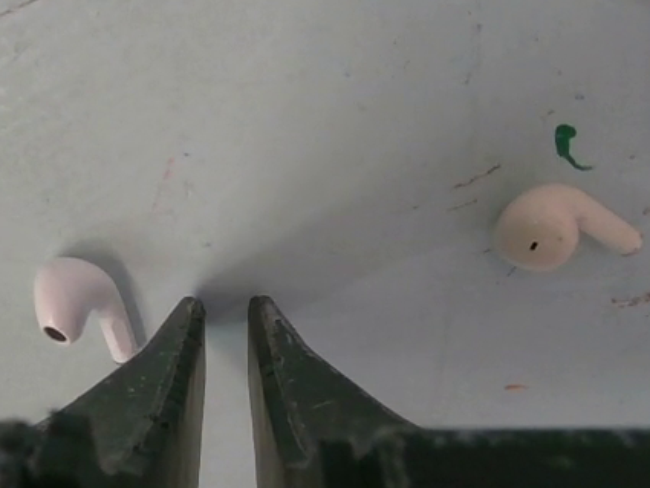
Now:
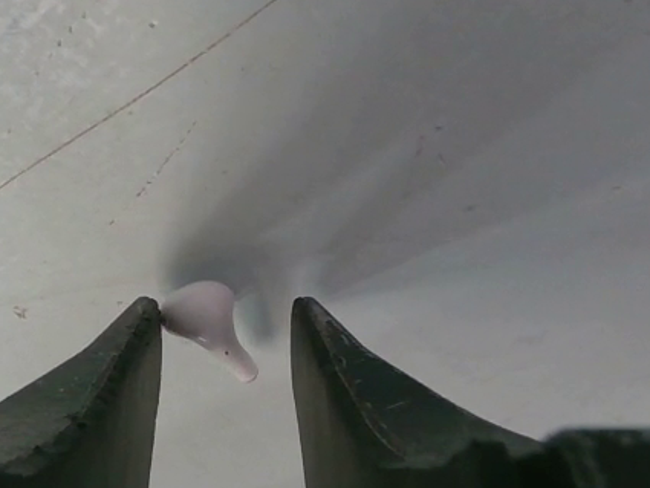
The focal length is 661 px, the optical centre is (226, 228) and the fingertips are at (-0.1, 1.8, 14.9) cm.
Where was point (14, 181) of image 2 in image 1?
out of view
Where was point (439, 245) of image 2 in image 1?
[176, 279]
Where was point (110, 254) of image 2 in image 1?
out of view
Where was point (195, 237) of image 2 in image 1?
out of view
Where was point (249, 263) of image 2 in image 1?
out of view
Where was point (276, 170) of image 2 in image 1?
[31, 162]
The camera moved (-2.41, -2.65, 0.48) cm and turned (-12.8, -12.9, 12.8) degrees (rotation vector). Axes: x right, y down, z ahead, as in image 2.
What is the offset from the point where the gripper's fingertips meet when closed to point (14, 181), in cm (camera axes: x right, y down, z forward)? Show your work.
Same point in image 1: out of view, so can't triangulate
Estimated depth ≈ 13.6 cm
Right of the camera = (x − centre x) × depth / focal length = (14 − 226) × 13.6 / 661 = -4.4 cm
Down from the camera = (y − centre y) × depth / focal length = (181 − 228) × 13.6 / 661 = -1.0 cm
From the fingertips = (right, down, depth) − fingertips = (-4.4, -1.0, 13.6) − (-0.1, 1.8, 14.9) = (-4.3, -2.8, -1.3) cm
Would closing now pinch that exact spot? no
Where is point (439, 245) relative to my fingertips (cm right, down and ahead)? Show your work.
Same point in image 1: (176, 279)
Lens distortion: small
Corrected for the turn = (176, 279) rotated by (12.8, 12.9, -12.8) degrees = (321, 124)
Disparity in y = 124 − 245 = -121 px
Pixels from centre = 124 − 228 = -104 px
Depth = (focal length × move down − pixels from centre × move ahead) / disparity = (661 × (-2.65) − (-104) × 0.48) / (-121) = (-1751.65 − (-49.92)) / (-121) = -1701.73 / (-121) = 14.1 cm
Right of the camera = (x − centre x) × depth / focal length = (439 − 226) × 14.1 / 661 = 4.5 cm
Down from the camera = (y − centre y) × depth / focal length = (245 − 228) × 14.1 / 661 = 0.4 cm
From the fingertips = (right, down, depth) − fingertips = (4.5, 0.4, 14.1) − (-0.1, 1.8, 14.9) = (4.6, -1.4, -0.8) cm
Would closing now pinch that exact spot? maybe
